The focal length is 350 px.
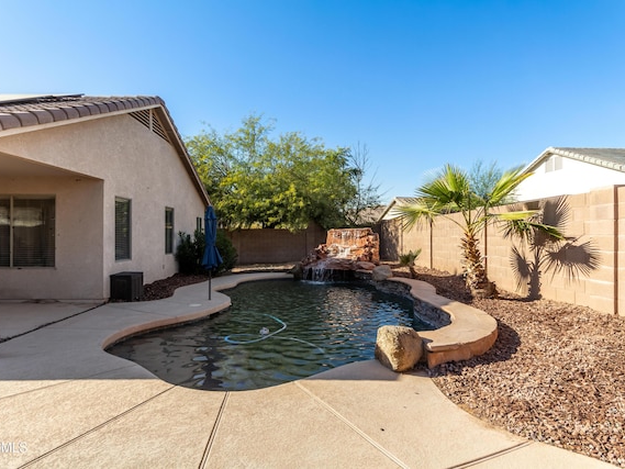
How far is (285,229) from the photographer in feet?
68.2

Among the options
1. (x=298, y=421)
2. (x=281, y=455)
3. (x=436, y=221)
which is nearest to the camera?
(x=281, y=455)

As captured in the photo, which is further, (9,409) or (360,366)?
(360,366)

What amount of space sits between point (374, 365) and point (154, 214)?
30.1 feet

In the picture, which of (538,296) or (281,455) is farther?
(538,296)

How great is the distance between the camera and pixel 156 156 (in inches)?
444

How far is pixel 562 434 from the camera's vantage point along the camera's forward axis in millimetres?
2961

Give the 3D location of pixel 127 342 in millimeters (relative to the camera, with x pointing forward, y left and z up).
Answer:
(5859, 3169, -1848)

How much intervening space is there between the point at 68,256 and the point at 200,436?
735 centimetres

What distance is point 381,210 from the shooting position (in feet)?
107

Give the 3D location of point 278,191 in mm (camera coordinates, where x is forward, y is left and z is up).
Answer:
(20003, 1978, 2466)

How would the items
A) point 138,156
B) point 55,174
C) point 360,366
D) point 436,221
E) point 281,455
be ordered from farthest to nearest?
point 436,221
point 138,156
point 55,174
point 360,366
point 281,455

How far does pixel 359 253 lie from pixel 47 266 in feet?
38.9

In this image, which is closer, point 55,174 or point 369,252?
point 55,174

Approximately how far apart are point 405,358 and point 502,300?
5.05 meters

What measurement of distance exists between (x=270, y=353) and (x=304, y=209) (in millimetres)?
14814

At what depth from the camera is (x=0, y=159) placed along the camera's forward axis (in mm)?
6084

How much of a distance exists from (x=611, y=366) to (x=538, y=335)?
139 centimetres

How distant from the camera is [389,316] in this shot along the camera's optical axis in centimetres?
813

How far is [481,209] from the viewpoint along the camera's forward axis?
9.65 meters

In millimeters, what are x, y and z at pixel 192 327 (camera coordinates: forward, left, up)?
(6869, 2396, -1866)

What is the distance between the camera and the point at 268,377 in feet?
14.9

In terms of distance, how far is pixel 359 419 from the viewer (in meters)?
3.18
